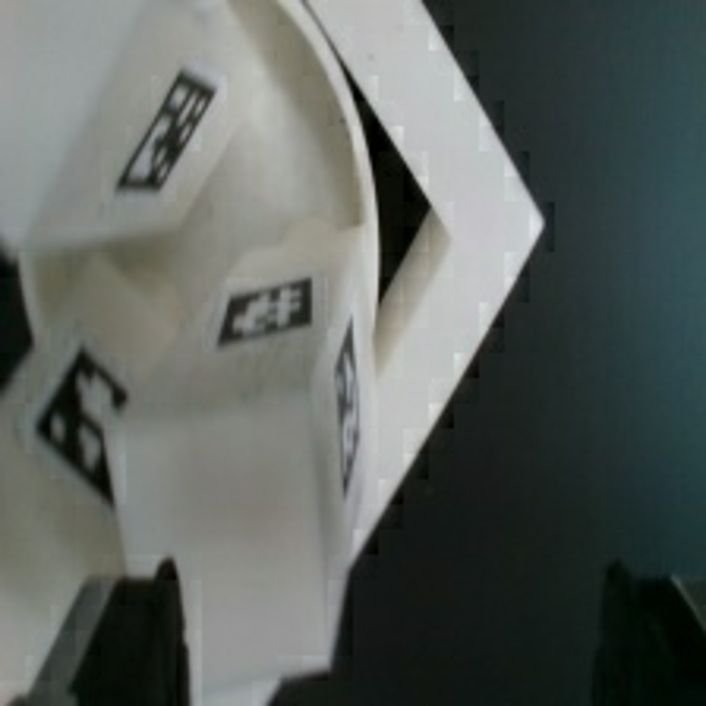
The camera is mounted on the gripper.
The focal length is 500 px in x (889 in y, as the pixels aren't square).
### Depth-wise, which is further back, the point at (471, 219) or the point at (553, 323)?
the point at (553, 323)

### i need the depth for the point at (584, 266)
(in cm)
18.7 centimetres

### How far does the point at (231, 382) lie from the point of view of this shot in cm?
9.1 centimetres

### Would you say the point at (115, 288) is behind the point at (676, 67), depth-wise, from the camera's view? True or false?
false

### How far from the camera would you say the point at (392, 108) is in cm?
13.9 centimetres

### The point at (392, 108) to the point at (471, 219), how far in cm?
3.0 centimetres

